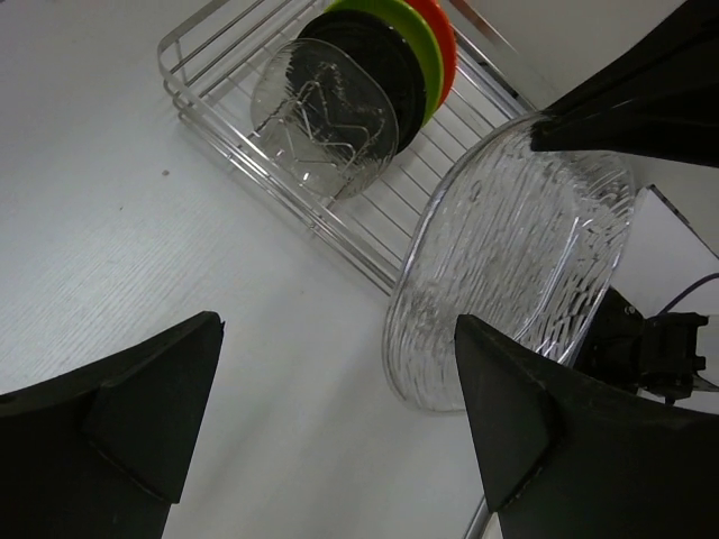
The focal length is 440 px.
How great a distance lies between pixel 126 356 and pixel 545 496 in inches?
3.65

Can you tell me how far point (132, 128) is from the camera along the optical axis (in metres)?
0.433

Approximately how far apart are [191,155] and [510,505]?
44.0cm

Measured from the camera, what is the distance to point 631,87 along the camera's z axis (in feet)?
0.494

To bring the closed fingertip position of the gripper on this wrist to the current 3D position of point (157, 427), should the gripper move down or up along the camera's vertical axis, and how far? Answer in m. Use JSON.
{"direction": "down", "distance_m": 0.020}

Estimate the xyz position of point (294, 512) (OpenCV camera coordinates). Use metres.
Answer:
(-0.053, 0.226, 0.414)

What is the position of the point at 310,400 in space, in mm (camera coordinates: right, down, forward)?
(-40, 126, 441)

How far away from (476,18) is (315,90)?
1.144ft

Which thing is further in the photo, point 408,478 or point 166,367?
point 408,478

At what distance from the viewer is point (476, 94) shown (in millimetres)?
603

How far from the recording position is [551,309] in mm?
244

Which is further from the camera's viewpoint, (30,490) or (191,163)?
(191,163)

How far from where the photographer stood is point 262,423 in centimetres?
42.0

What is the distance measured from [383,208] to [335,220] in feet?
0.239

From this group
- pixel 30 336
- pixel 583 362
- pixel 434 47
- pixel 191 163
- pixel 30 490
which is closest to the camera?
pixel 30 490

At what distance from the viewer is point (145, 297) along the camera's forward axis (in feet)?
1.333

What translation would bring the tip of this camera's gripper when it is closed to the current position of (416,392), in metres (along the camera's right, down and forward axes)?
(0.035, 0.037, 0.050)

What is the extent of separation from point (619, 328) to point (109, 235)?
0.627 metres

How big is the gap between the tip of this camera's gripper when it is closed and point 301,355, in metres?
0.308

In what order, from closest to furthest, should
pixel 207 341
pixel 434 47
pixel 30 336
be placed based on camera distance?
pixel 207 341
pixel 30 336
pixel 434 47

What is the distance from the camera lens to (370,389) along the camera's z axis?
46.5 centimetres

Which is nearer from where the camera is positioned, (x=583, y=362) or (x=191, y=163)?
(x=191, y=163)

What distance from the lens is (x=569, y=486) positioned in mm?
69

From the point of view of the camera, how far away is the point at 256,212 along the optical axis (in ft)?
1.512

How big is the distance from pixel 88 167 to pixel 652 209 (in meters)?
0.767

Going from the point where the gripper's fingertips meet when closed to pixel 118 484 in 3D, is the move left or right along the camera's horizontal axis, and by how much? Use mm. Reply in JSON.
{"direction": "left", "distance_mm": 41}

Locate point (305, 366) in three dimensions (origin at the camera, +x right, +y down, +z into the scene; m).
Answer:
(-0.046, 0.094, 0.446)
